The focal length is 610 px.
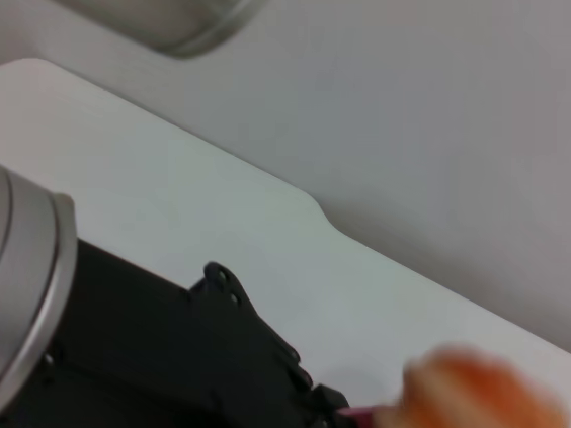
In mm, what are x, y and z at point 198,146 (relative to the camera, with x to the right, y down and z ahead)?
(-79, -62, 564)

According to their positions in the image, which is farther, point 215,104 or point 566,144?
point 215,104

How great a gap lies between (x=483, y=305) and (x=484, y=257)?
44 millimetres

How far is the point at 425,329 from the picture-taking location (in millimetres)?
421

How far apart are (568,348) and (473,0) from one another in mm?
257

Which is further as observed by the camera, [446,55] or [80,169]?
[80,169]

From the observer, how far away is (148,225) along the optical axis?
1.557 feet

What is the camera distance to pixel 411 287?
0.450 m

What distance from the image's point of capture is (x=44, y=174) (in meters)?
0.509

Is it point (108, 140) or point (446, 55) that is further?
point (108, 140)

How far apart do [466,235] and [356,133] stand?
11.2cm

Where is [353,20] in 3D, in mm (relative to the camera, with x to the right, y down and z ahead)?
(47, -134, 422)

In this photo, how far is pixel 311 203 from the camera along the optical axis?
517 mm

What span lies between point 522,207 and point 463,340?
98mm

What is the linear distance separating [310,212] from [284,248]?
5.0cm

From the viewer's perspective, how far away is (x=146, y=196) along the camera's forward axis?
50.0 cm

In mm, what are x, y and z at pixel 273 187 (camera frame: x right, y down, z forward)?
(-10, -23, 527)

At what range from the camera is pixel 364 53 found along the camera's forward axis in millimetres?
429

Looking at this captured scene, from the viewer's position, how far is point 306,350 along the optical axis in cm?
39.7

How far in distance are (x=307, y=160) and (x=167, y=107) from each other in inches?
6.52

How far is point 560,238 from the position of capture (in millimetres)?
403
